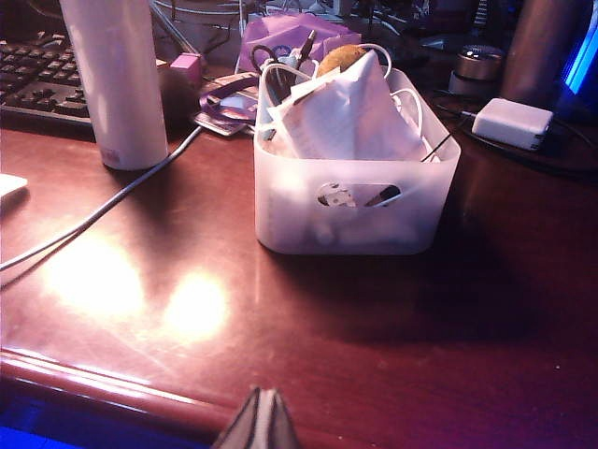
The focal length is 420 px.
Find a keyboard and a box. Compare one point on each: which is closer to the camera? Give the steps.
Keyboard: pixel (40, 81), depth ≈ 51.7 cm
Box: pixel (295, 224), depth ≈ 31.5 cm
Compare the depths: 31.5 < 51.7
Answer: box
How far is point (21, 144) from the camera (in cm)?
44.8
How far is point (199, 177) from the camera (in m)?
0.418
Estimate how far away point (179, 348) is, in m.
0.259
